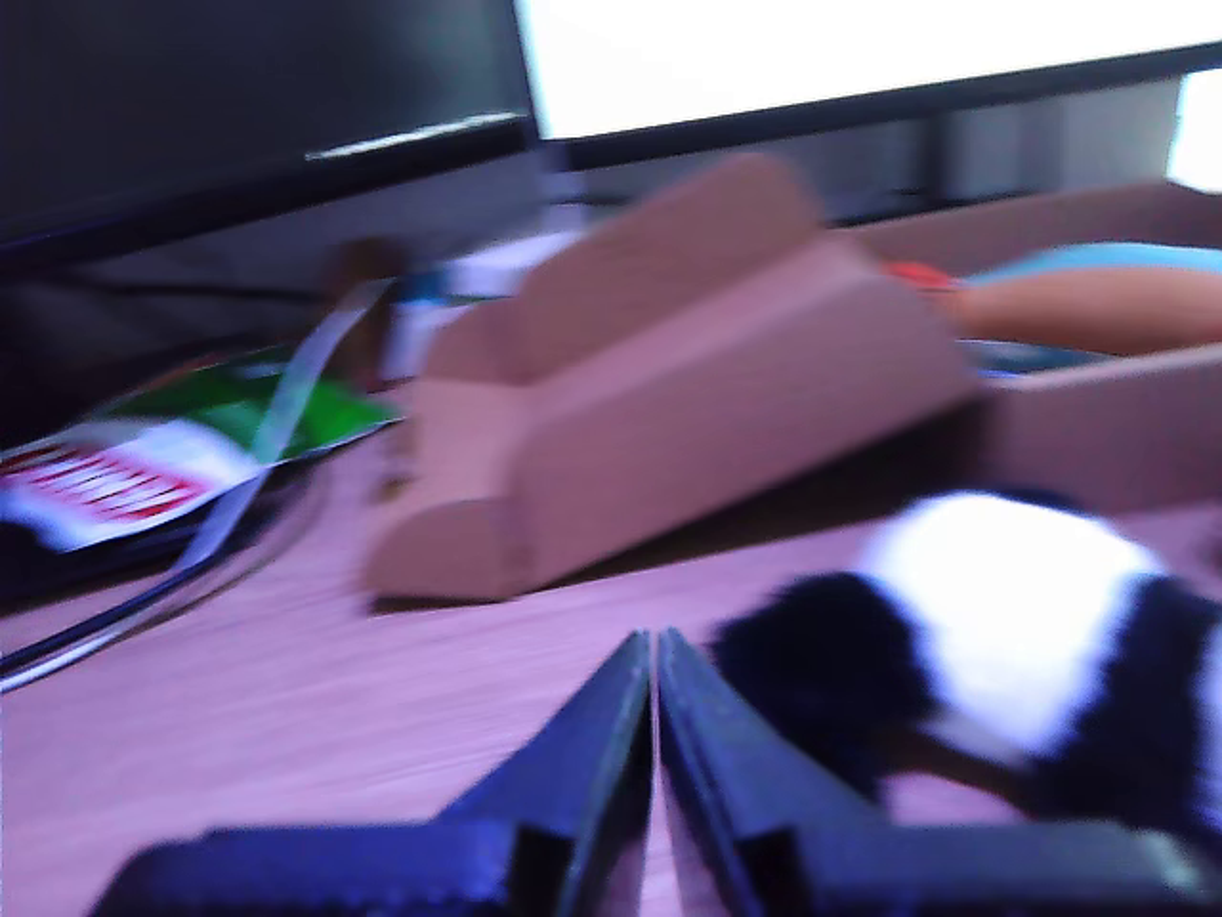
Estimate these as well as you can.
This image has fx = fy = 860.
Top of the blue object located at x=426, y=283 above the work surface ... 54 millimeters
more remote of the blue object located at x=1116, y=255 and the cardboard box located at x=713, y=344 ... The blue object
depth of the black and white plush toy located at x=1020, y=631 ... 211 millimeters
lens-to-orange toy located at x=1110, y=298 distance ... 394 millimeters
